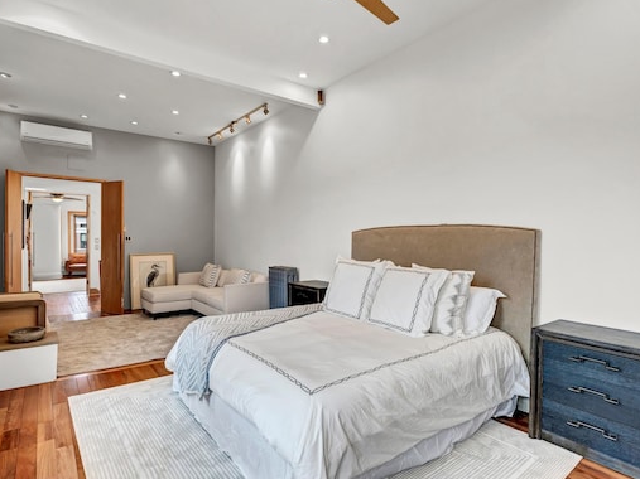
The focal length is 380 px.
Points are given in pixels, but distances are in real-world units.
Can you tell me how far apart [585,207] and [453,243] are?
37.9 inches

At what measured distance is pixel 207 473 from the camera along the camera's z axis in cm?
211

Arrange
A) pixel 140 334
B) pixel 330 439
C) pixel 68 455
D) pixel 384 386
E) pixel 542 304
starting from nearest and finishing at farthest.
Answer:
pixel 330 439
pixel 384 386
pixel 68 455
pixel 542 304
pixel 140 334

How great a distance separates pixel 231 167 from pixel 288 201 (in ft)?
6.86

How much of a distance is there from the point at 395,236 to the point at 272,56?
221cm

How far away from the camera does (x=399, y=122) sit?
376cm

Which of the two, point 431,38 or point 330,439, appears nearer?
point 330,439

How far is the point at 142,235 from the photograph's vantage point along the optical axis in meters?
6.99

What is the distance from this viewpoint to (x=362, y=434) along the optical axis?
5.58 ft

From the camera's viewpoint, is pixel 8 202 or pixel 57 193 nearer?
pixel 8 202

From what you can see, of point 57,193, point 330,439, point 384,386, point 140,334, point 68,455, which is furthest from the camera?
point 57,193

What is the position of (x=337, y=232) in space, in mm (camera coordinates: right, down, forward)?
(213, -81, 4540)

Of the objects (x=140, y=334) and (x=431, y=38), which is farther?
(x=140, y=334)

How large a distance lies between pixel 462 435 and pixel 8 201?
254 inches

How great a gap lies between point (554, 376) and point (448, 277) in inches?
35.3

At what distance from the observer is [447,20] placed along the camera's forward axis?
10.7 feet

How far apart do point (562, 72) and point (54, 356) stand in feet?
15.2

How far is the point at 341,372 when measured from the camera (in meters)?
1.91

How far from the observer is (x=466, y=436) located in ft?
7.73

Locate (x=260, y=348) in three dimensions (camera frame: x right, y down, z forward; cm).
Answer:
(-35, 65, 229)

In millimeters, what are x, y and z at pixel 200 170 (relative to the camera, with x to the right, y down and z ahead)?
(-2329, -1338, 7553)

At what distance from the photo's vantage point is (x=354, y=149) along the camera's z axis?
4.33 metres

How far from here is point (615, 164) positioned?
2.36 metres
